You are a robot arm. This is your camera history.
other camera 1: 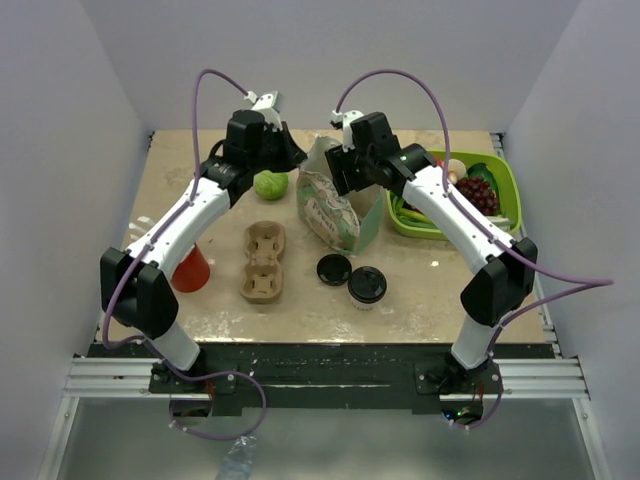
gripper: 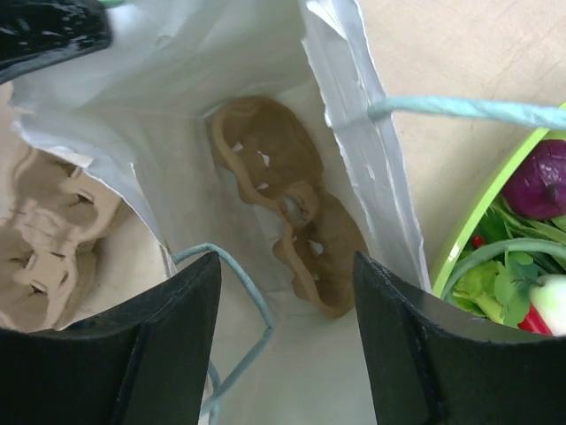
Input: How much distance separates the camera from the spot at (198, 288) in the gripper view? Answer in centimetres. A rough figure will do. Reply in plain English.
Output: The depth of the spot at (198, 288) in the gripper view is 11 cm.
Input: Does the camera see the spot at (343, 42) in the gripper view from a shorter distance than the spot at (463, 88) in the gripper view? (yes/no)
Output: yes
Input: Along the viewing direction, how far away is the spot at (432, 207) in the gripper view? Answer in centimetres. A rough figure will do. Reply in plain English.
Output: From the lens, the spot at (432, 207) in the gripper view is about 37 cm away.
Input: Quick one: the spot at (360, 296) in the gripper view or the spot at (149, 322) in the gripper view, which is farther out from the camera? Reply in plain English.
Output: Between the spot at (149, 322) in the gripper view and the spot at (360, 296) in the gripper view, the one lying at greater depth is the spot at (360, 296) in the gripper view.
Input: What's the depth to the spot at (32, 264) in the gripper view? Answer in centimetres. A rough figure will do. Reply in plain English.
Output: The spot at (32, 264) in the gripper view appears at a camera distance of 36 cm.
